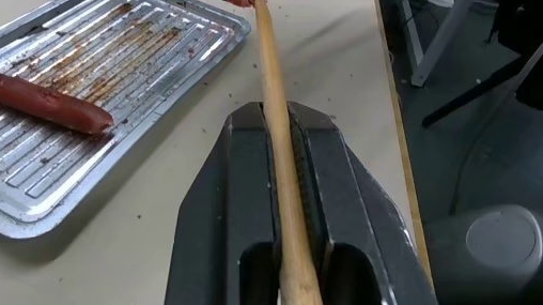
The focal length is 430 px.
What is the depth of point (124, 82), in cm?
27.6
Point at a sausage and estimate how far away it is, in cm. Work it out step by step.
Position in the image: (20, 94)
Opposite edges: (33, 115), (42, 86)
Size in the image = √((42 - 33)² + (115 - 86)²) = 30 px
Physical size ≈ 1.7 cm
Depth = focal length · physical size / size in the image = 430 · 1.7 / 30 = 24.4 cm
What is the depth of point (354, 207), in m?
0.06
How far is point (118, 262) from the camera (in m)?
0.18
